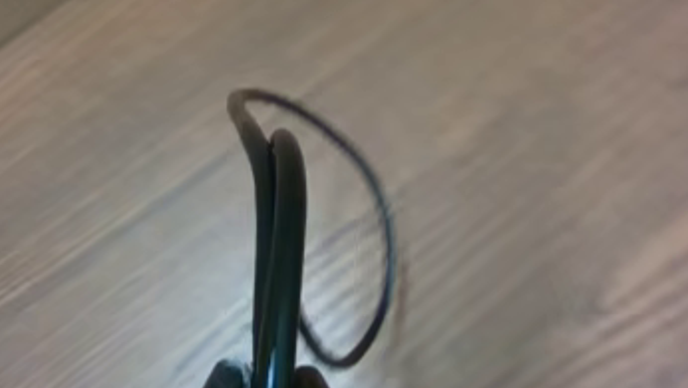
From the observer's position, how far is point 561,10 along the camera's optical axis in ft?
1.397

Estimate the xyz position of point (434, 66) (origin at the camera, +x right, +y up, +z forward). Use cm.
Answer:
(5.7, 8.2, 41.9)

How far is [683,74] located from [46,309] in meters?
0.416

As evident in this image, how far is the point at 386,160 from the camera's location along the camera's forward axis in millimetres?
402

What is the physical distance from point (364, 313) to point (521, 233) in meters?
0.102

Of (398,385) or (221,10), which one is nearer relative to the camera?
(398,385)

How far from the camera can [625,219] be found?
388 mm

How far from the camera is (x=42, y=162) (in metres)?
0.408

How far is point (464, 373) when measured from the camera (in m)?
0.368

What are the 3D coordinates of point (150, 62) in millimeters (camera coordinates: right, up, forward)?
(-132, 89, 425)

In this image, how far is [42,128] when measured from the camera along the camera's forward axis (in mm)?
415

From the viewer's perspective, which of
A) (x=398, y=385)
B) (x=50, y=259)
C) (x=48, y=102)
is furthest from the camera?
(x=48, y=102)

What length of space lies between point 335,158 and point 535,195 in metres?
0.121

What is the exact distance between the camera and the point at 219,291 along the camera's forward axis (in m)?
0.384

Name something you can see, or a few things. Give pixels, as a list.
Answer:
- held cable [283, 233]

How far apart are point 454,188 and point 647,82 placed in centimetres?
13.7

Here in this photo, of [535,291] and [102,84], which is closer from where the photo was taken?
[535,291]

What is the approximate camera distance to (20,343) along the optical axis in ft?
1.240
